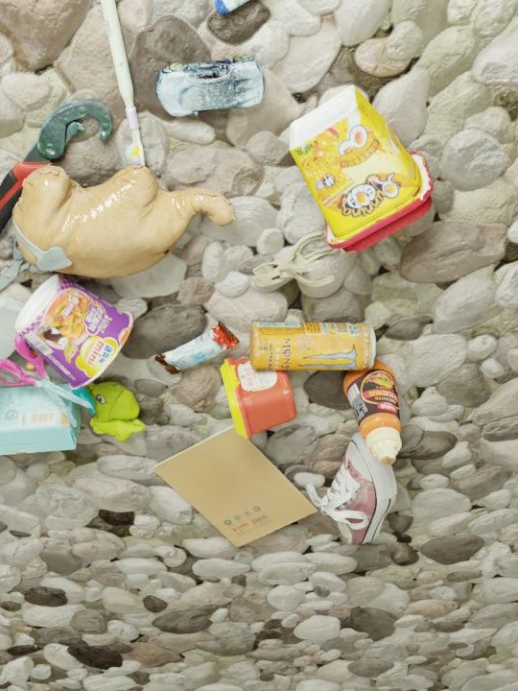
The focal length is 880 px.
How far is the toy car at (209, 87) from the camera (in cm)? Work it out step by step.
Edges: (156, 93), (263, 78)
Actual span: about 10.4 cm
Apparent span = sqrt((263 - 156)^2 + (93 - 78)^2) = 108 px
Distance from the camera = focal length * actual span / apparent span = 880 * 10.4 / 108 = 84.7 cm
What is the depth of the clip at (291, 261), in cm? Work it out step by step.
Edges: (253, 284), (325, 239)
Actual span: about 9.5 cm
Apparent span = sqrt((325 - 253)^2 + (284 - 239)^2) = 85 px
Distance from the camera = focal length * actual span / apparent span = 880 * 9.5 / 85 = 98.4 cm
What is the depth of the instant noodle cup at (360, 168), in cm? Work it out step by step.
Edges: (324, 99), (397, 231)
Actual span: about 14.9 cm
Apparent span = sqrt((397 - 324)^2 + (231 - 99)^2) = 151 px
Distance from the camera = focal length * actual span / apparent span = 880 * 14.9 / 151 = 86.8 cm
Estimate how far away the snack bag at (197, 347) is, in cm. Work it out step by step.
Edges: (164, 369), (231, 332)
Actual span: about 9.4 cm
Apparent span = sqrt((231 - 164)^2 + (369 - 332)^2) = 77 px
Distance from the camera = focal length * actual span / apparent span = 880 * 9.4 / 77 = 107.4 cm
